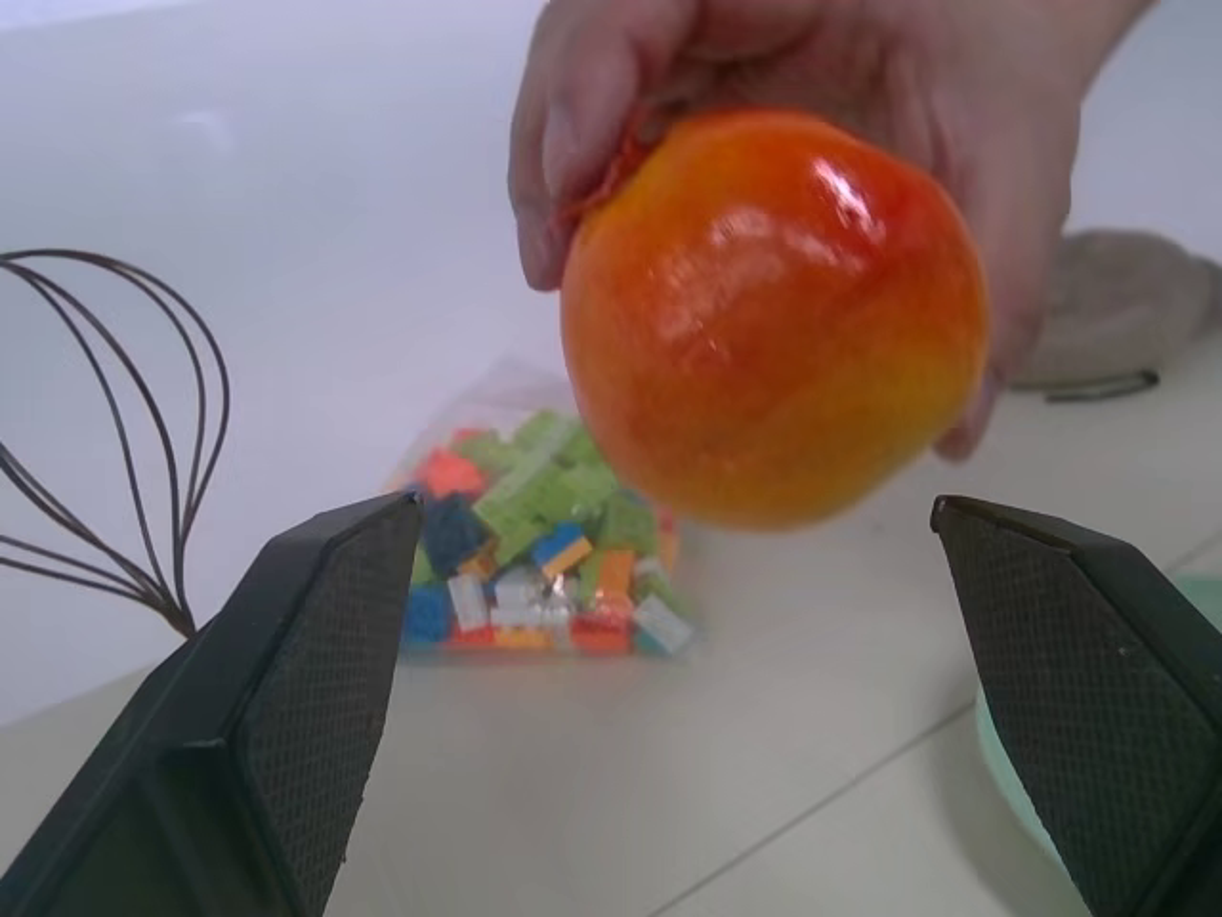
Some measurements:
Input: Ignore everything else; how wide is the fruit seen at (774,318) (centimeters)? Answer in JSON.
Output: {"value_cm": 6.3}
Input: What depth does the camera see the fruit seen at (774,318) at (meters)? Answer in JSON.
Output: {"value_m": 0.100}
